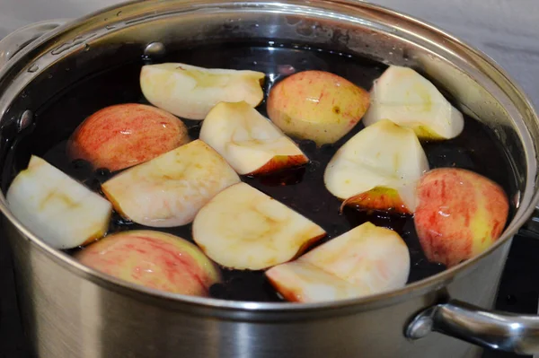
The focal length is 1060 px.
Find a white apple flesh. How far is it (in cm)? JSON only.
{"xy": [345, 267], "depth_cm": 48.8}
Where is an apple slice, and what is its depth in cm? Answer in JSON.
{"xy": [154, 262], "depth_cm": 48.3}
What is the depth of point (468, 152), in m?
0.581
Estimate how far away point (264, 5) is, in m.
0.644
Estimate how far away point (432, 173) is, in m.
0.555
